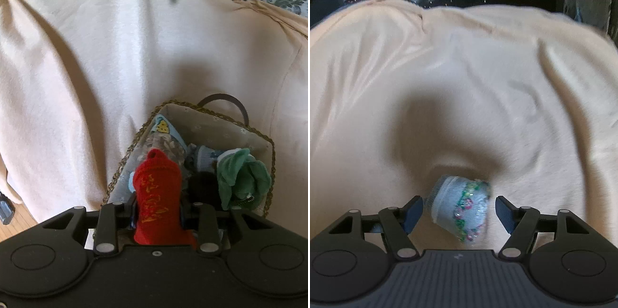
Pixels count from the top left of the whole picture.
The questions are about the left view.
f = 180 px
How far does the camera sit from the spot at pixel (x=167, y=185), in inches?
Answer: 4.4
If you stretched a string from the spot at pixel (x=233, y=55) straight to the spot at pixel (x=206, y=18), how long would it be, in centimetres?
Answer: 9.1
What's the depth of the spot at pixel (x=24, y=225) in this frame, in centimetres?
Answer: 63.0
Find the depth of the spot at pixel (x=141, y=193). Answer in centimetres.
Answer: 11.3
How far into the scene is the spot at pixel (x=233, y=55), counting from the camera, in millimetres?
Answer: 282
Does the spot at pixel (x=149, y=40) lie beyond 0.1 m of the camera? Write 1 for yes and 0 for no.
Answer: 1
